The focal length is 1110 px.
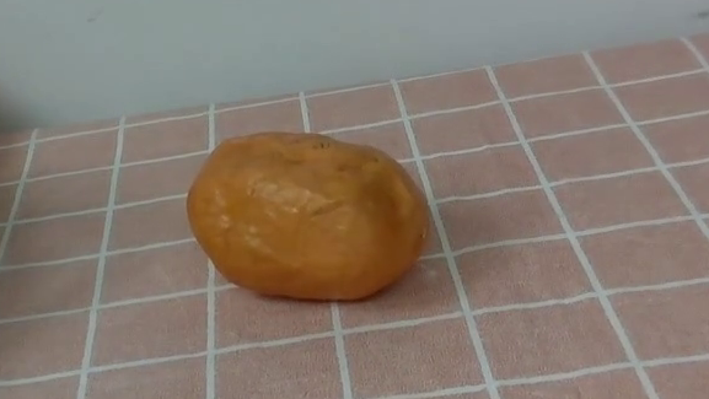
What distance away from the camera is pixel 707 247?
395 millimetres

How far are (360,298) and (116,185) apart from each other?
14.5cm

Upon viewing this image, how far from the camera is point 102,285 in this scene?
0.41 meters

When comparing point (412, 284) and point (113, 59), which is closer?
point (412, 284)

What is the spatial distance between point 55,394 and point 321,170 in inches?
4.46

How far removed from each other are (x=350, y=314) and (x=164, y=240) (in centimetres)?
9.3

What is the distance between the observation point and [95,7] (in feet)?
1.70

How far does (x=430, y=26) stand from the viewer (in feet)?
1.78

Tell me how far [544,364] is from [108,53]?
281mm

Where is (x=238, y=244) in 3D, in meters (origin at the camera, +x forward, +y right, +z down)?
(0.371, -0.039, 0.015)

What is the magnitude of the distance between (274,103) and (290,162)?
0.17 meters

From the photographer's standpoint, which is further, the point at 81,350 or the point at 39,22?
the point at 39,22

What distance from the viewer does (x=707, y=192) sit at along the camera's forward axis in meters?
0.42

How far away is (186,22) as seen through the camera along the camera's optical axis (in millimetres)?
526

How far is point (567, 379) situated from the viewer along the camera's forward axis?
341 mm

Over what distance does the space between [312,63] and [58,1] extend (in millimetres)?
126

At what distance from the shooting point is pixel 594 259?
39.3 centimetres

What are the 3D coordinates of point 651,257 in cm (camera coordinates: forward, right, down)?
(39.2, 10.0, 2.0)

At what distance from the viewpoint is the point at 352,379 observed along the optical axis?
348 mm

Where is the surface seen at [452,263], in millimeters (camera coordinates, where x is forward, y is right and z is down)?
(399, 34, 23)

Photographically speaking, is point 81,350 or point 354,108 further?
point 354,108
